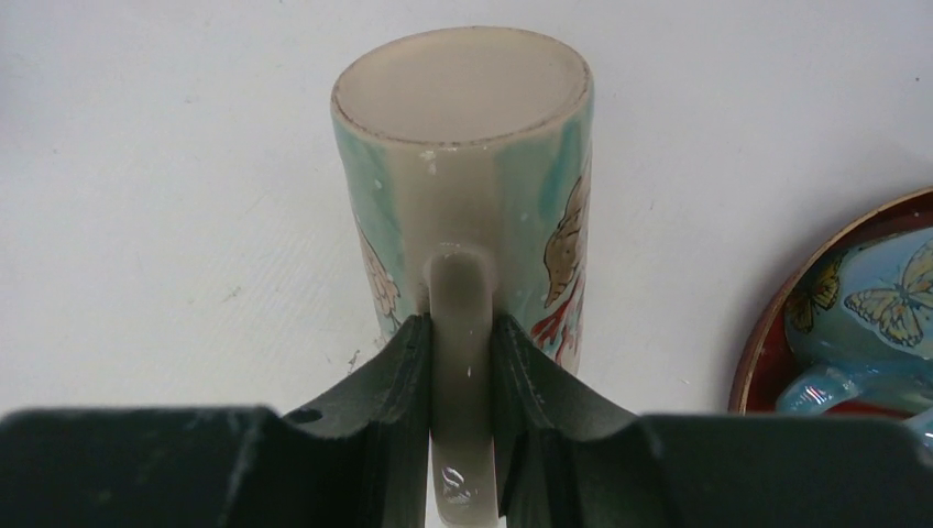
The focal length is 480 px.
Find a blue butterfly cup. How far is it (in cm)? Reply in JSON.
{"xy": [859, 301], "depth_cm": 20.7}
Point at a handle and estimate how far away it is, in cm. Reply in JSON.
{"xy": [824, 387], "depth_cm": 22.6}
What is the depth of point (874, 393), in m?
0.219
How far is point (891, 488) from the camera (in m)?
0.030
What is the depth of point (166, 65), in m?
0.286
